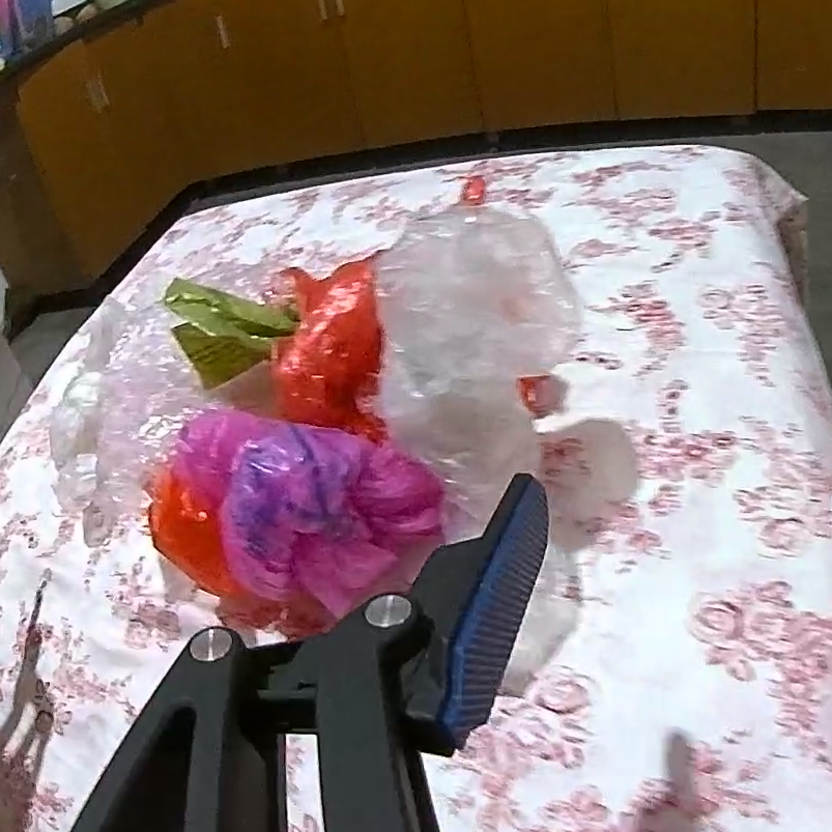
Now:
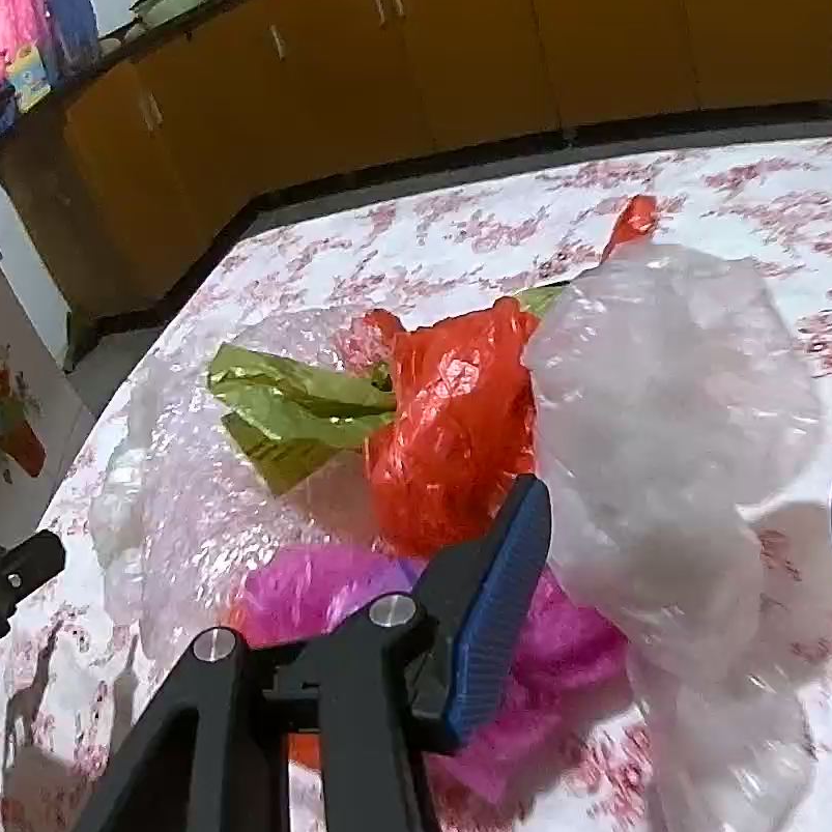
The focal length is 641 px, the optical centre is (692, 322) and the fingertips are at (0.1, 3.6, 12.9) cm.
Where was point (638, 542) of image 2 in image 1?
[439, 397]
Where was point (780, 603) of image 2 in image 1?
[570, 489]
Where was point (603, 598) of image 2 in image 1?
[418, 444]
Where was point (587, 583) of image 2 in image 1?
[407, 430]
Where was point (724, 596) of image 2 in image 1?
[503, 449]
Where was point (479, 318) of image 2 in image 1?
[361, 263]
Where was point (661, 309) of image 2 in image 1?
[470, 246]
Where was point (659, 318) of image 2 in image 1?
[468, 253]
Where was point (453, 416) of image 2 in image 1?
[336, 326]
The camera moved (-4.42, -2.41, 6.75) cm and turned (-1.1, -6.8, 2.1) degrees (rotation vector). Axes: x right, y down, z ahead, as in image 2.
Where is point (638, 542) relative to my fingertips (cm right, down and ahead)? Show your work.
Same point in image 1: (439, 397)
Lens distortion: small
With the camera's turn undone = (439, 397) rotated by (1.1, 6.8, -2.1) degrees = (526, 389)
Parallax in y = 389 − 542 = -153 px
Pixels from centre = 389 − 322 = 67 px
Depth = (focal length × move down − pixels from centre × move ahead) / parallax = (641 × (-2.41) − 67 × 6.75) / (-153) = (-1544.81 − 452.25) / (-153) = -1997.06 / (-153) = 13.1 cm
Right of the camera ≈ -1.2 cm
Down from the camera ≈ 4.7 cm
Offset = (right, down, depth) − fingertips = (-1.2, 4.7, 13.1) − (0.1, 3.6, 12.9) = (-1.3, 1.1, 0.2) cm
Between the fingers? maybe
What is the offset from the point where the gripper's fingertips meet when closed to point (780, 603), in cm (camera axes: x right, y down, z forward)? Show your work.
Same point in image 1: (570, 489)
Lens distortion: too large to triangulate
Estimated depth ≈ 18.5 cm
Right of the camera ≈ 2.7 cm
Down from the camera ≈ 8.8 cm
Offset = (right, down, depth) − fingertips = (2.7, 8.8, 18.5) − (0.1, 3.6, 12.9) = (2.6, 5.2, 5.6) cm
Between the fingers? no
